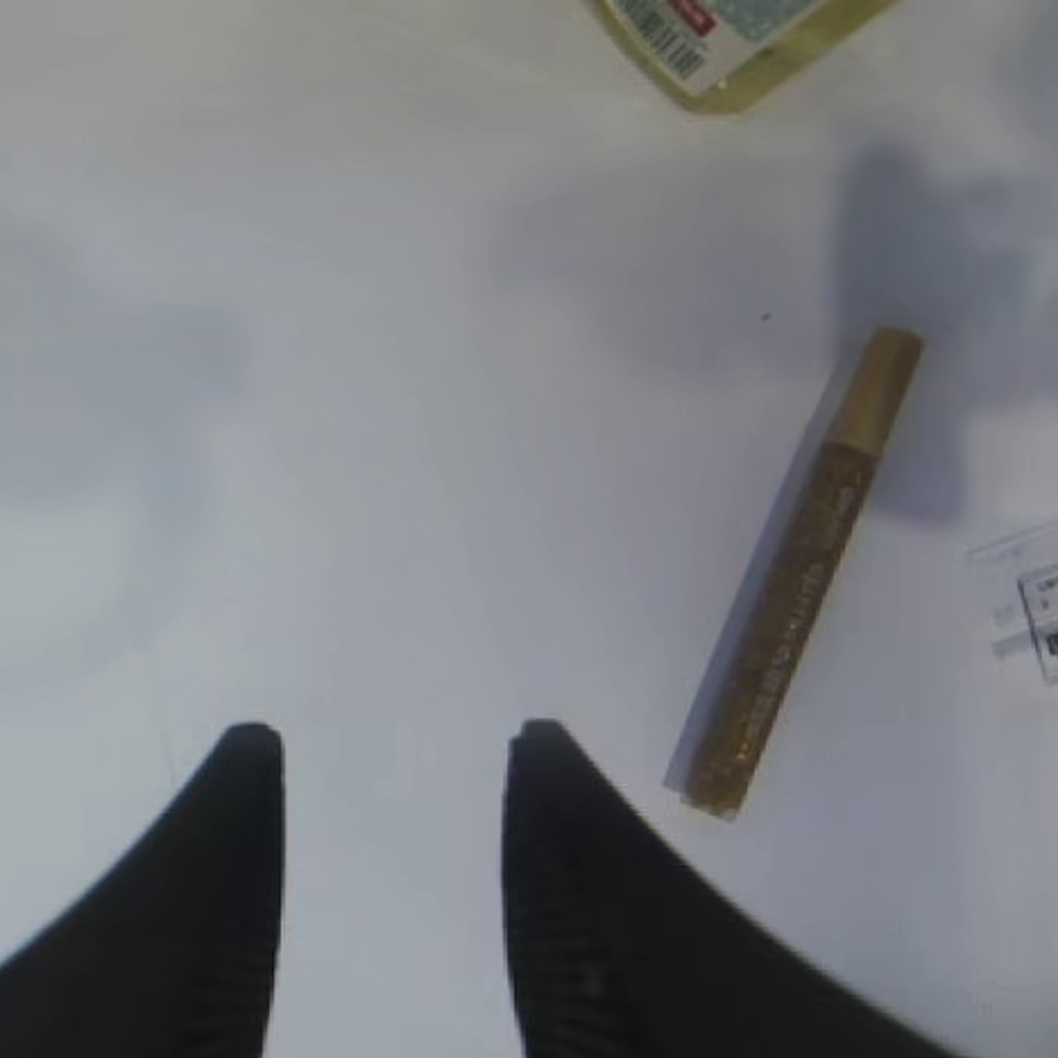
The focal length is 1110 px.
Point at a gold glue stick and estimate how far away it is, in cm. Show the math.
Pixel: (803, 578)
Edges: (705, 809), (898, 332)
Apparent span = sqrt((898 - 705)**2 + (809 - 332)**2) = 515 px
Actual span ~ 12.9 cm
Distance from the camera = focal length * actual span / apparent span = 1110 * 12.9 / 515 = 27.8 cm
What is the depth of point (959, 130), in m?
0.288
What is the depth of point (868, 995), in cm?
29.7
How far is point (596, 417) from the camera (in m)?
0.283
